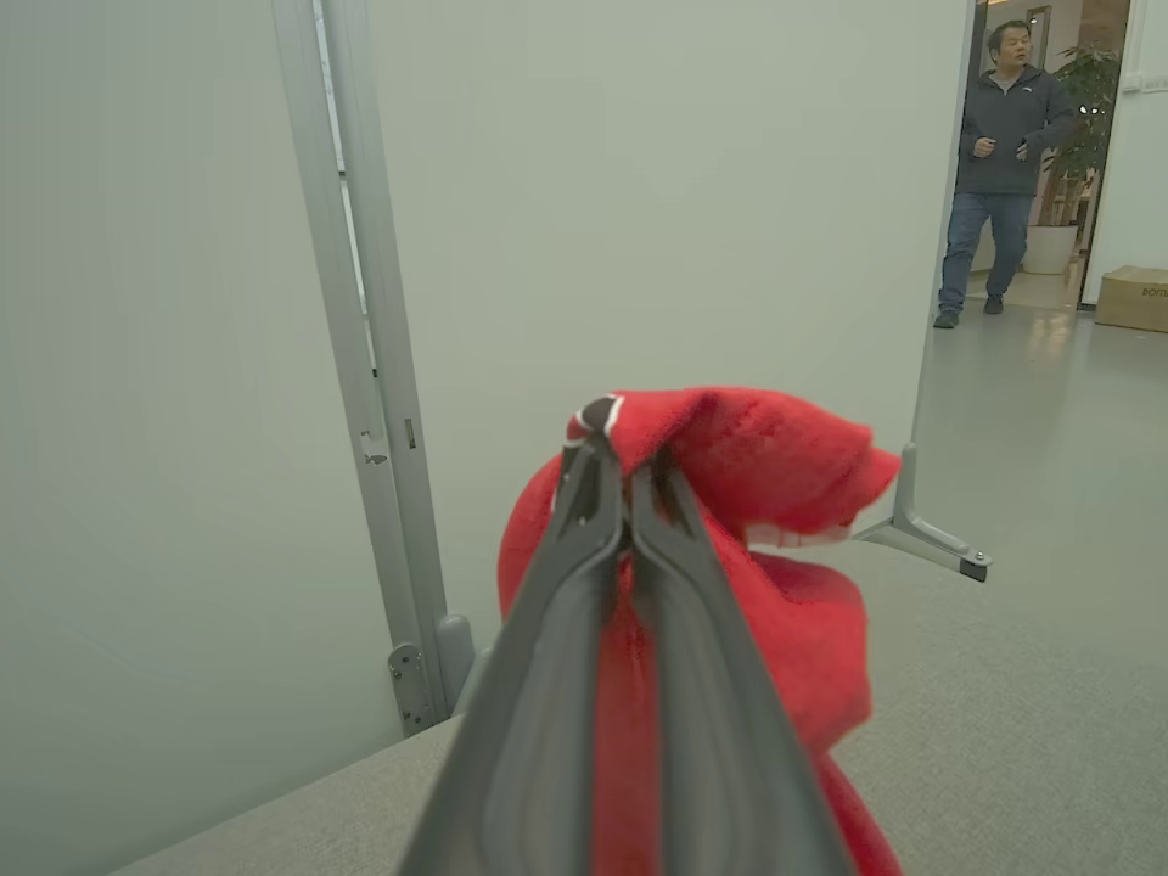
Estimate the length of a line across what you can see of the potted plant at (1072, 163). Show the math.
Real span ≈ 141.2 cm
Edge pixels: (1055, 272), (1092, 44)
Apparent span = √((1092 − 1055)² + (272 − 44)²) = 231 px
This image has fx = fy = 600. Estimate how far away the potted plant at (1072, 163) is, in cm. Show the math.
Depth = focal length × real span / apparent span = 600 × 141.2 / 231 = 366.8 cm
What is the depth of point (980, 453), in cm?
210.0
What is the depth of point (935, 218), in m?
1.041
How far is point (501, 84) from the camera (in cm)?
59.6
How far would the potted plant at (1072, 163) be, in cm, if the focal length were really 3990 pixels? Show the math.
Depth = focal length × real span / apparent span = 3990 × 141.2 / 231 = 2438.9 cm
